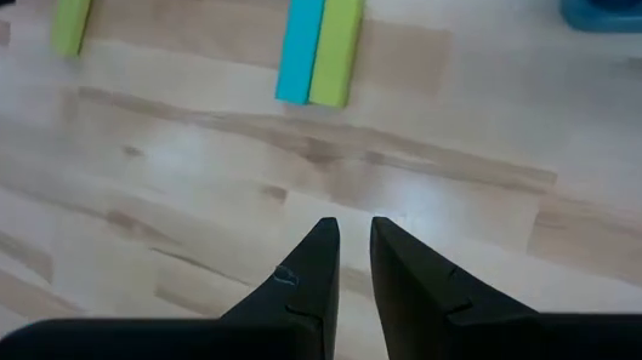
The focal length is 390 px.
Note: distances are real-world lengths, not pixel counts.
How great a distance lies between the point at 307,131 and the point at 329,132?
1.7cm

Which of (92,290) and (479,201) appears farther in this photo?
(92,290)

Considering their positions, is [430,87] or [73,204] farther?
[73,204]

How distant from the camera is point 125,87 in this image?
0.35 meters

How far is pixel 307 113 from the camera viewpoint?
0.961ft

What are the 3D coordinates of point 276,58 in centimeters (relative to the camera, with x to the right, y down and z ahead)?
(-3.4, -9.2, 29.6)

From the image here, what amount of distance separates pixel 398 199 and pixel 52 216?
348 mm

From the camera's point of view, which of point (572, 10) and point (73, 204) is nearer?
point (572, 10)

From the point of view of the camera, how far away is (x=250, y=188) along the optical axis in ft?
1.04

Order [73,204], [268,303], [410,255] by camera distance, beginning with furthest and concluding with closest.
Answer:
[73,204] → [410,255] → [268,303]

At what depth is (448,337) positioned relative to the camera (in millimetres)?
61

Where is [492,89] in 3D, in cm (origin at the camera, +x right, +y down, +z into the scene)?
(11.0, -5.8, 24.9)

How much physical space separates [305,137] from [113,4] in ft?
0.70

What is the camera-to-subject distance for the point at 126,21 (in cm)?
33.7

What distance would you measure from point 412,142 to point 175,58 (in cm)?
20.6

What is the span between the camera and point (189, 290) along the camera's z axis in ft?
1.16

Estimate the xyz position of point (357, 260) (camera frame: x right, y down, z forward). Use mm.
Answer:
(27, 59, 296)

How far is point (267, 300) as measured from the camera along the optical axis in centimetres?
6.3

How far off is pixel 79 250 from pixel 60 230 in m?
0.03

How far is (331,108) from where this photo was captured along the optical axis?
0.939 ft

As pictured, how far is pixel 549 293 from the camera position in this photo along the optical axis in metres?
0.26

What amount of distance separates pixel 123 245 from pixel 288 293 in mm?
358

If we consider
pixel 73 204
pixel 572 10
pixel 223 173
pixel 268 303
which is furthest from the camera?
pixel 73 204
